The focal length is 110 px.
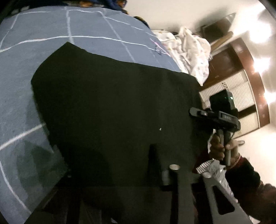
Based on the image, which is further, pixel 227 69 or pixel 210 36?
pixel 227 69

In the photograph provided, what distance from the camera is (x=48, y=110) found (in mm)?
73

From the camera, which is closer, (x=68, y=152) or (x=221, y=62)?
(x=68, y=152)

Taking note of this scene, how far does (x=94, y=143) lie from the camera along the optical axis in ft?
0.31

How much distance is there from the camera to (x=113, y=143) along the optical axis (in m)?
0.11

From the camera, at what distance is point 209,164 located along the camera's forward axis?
2.333 feet

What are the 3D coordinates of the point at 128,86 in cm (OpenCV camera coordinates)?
(-1.2, -3.3, 14.1)

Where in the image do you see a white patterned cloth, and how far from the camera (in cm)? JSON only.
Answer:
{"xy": [192, 48], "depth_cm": 76.2}

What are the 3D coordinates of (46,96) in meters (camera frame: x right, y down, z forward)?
(-0.081, -0.015, 0.073)

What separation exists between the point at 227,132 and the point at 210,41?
5.739 feet

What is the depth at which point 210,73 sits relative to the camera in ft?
11.04

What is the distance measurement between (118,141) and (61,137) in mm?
57

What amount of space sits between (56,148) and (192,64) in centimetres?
98.4

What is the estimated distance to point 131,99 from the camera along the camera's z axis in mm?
138

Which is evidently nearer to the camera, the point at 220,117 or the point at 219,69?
the point at 220,117

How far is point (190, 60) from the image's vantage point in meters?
0.80

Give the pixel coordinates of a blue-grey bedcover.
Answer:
(15, 88)

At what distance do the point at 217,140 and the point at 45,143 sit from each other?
0.34 m

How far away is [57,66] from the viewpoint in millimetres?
85
